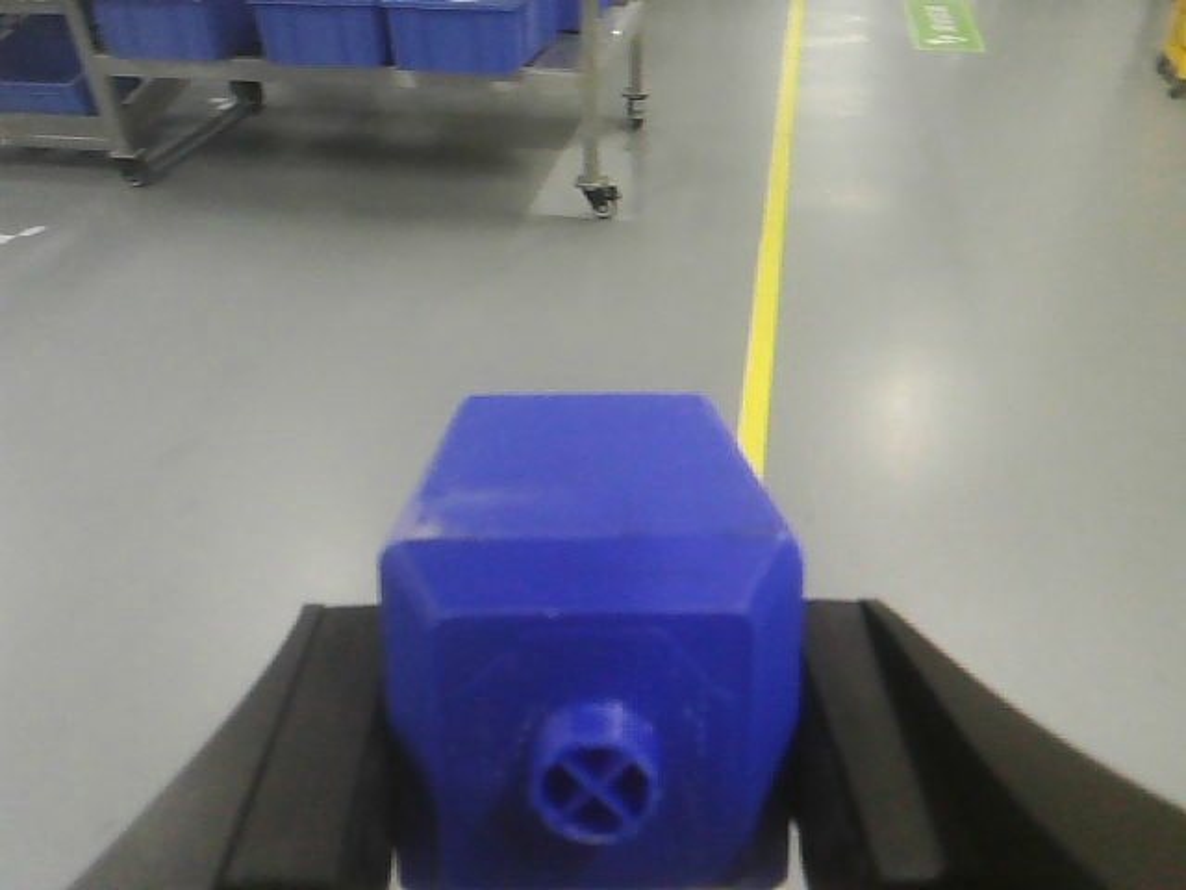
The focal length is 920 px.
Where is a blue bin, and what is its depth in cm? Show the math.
Pixel: (306, 32)
Opposite edges: (262, 33), (386, 33)
Size in pixels = 386 - 262 = 124 px
Actual size ≈ 32.5 cm
Distance = focal length · actual size / size in pixels = 920 · 32.5 / 124 = 241.1 cm
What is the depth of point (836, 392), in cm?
180.5
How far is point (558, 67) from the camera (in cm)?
232.4
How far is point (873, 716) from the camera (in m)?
0.093
